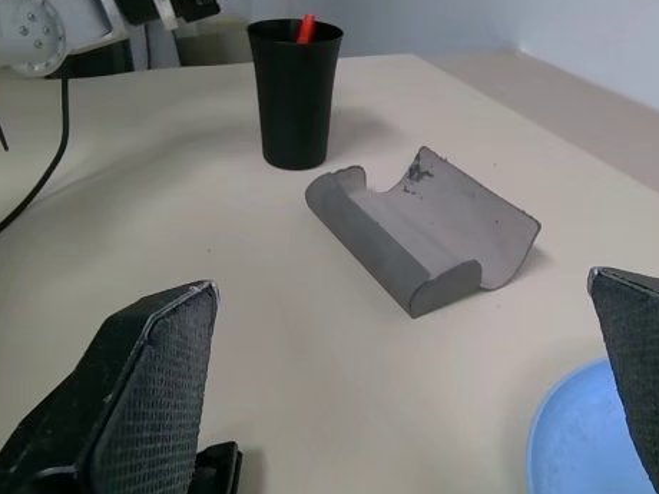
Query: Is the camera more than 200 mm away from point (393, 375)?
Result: Yes
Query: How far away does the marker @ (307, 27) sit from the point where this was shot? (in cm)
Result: About 51.4 cm.
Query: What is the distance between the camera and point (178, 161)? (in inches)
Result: Point (178, 161) sits about 20.6 in away.
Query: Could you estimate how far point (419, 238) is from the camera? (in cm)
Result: I'd say 42.4 cm.
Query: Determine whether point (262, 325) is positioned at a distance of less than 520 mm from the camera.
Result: Yes
